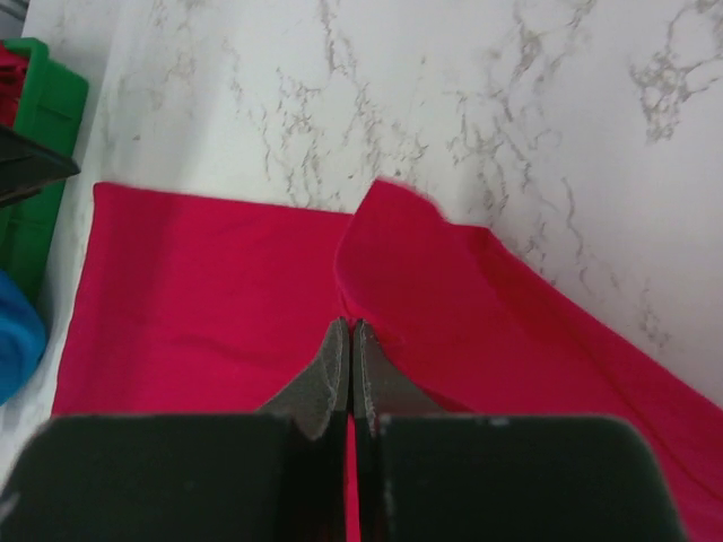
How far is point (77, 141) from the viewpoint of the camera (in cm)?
49.4

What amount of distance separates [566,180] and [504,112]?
0.060m

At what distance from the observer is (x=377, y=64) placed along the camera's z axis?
327mm

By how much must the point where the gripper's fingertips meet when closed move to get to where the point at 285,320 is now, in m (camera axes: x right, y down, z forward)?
(-0.055, 0.016, 0.188)

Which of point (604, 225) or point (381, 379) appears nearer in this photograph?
point (381, 379)

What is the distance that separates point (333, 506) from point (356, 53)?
13.39 inches

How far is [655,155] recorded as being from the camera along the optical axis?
24.0 cm

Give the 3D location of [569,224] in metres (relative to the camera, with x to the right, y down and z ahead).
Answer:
(0.123, -0.028, 0.256)

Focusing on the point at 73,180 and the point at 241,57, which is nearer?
the point at 241,57

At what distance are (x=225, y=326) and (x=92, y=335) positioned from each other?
0.175 metres

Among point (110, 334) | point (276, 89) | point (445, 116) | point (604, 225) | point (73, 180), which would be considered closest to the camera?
point (604, 225)

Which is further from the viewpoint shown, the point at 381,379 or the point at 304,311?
the point at 304,311

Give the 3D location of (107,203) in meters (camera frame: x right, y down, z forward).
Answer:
(-0.260, -0.070, 0.452)

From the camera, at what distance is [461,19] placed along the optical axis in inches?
11.85

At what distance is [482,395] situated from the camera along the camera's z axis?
26.0 cm

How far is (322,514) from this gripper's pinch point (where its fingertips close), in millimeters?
90

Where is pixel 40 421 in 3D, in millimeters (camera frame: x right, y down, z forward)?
(-343, 161, 469)

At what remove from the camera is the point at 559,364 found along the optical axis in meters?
0.244

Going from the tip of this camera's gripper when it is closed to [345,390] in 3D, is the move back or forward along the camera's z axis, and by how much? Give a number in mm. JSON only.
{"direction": "back", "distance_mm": 58}

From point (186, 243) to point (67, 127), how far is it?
232mm

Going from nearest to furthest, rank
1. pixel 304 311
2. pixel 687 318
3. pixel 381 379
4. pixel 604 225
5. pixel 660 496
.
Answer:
pixel 660 496 → pixel 381 379 → pixel 687 318 → pixel 604 225 → pixel 304 311

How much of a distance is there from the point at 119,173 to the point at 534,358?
0.430 metres

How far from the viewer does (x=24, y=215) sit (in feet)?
1.520

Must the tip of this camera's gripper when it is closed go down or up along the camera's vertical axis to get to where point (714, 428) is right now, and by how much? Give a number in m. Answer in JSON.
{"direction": "down", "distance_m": 0.055}

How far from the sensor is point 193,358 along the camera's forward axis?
1.231ft

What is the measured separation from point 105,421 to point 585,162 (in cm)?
27.9

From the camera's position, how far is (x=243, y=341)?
35.3cm
